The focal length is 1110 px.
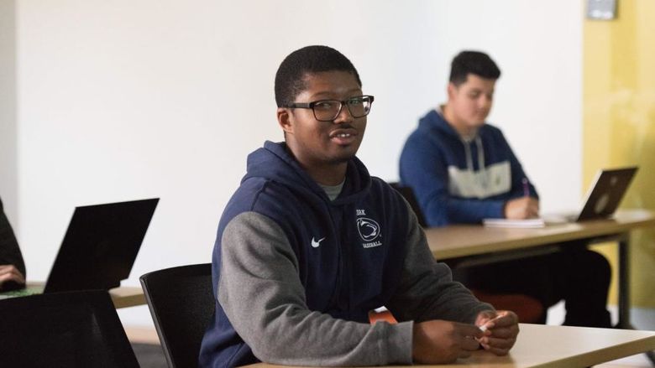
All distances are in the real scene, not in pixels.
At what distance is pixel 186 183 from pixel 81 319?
4.95 metres

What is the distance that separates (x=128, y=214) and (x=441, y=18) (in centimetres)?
346

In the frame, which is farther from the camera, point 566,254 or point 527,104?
point 527,104

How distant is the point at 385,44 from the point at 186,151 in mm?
1426

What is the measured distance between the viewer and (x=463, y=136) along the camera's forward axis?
16.8ft

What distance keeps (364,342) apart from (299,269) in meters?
0.29

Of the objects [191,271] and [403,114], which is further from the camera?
[403,114]

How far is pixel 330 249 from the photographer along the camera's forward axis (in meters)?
2.30

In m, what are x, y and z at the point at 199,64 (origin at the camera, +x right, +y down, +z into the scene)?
(-0.80, -0.74, 6.90)

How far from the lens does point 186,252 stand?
7.02 m

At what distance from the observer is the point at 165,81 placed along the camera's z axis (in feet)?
22.9

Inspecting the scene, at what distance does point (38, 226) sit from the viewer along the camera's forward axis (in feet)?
24.4

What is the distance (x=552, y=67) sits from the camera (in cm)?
592

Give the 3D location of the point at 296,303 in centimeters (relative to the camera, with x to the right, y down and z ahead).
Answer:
(-6, 23, 209)

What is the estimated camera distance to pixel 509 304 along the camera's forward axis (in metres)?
4.31

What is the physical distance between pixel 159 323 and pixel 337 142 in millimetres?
543

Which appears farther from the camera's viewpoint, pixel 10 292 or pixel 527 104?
pixel 527 104

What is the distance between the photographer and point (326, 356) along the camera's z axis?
2018 millimetres

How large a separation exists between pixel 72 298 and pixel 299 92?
646 millimetres

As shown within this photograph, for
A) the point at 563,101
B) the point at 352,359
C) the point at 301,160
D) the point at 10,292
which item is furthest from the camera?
the point at 563,101

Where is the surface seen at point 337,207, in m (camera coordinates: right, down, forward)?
(0.02, 0.05, 2.36)

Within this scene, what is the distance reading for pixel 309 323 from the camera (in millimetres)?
2035

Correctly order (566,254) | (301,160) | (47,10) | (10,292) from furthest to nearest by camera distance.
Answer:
(47,10), (566,254), (10,292), (301,160)
